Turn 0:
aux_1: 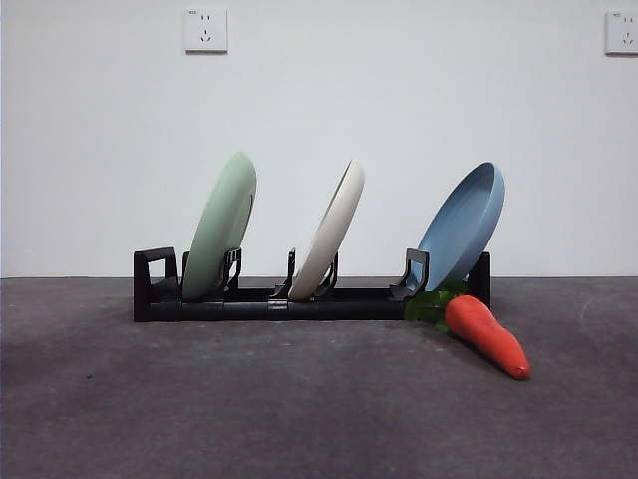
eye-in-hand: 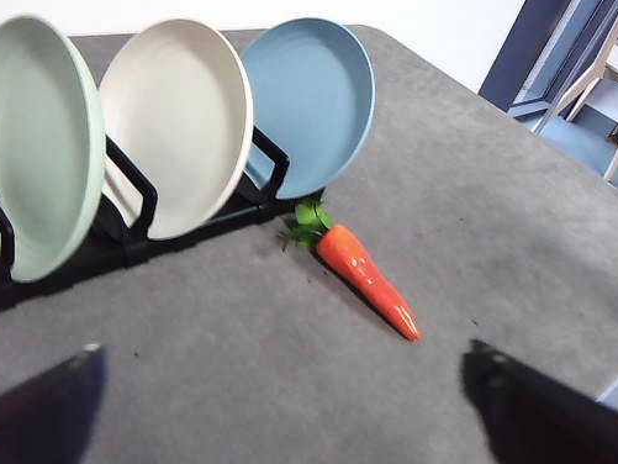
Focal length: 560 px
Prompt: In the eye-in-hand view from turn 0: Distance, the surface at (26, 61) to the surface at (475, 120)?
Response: Approximately 75.5 centimetres

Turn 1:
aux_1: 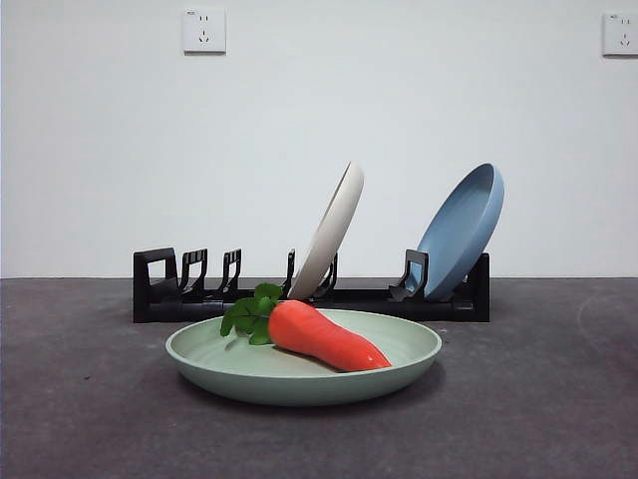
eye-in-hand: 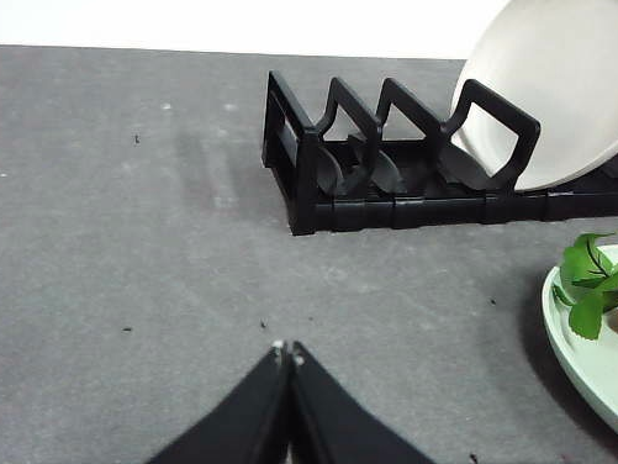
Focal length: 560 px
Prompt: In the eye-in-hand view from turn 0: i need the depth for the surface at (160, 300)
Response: Approximately 49.1 centimetres

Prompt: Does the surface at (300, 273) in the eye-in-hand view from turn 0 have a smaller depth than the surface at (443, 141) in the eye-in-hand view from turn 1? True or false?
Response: False

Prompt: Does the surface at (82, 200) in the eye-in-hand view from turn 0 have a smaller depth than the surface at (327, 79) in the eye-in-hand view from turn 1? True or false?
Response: True

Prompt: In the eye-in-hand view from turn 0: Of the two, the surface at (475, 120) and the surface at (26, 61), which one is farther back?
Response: The surface at (475, 120)

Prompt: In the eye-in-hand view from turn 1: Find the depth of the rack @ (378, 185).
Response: Approximately 42.1 centimetres

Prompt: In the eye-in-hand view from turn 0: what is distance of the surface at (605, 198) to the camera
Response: Approximately 91.2 centimetres

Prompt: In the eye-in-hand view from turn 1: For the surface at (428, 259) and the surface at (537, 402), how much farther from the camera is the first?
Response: Approximately 9.7 centimetres

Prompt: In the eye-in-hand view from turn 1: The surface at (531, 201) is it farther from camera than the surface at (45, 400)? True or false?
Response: True

